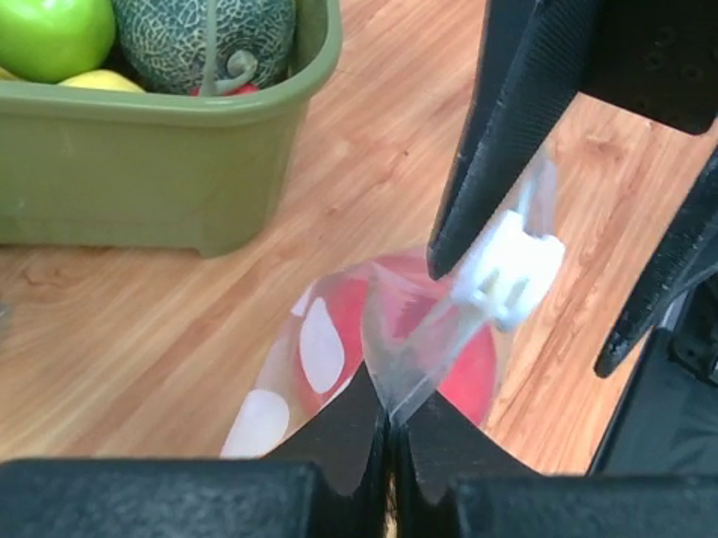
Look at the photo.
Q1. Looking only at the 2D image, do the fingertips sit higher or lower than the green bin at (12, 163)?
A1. Lower.

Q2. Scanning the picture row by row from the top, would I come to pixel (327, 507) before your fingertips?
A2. No.

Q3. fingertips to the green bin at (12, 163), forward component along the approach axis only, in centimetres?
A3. 14.4 cm.

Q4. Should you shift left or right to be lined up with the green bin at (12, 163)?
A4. Left.

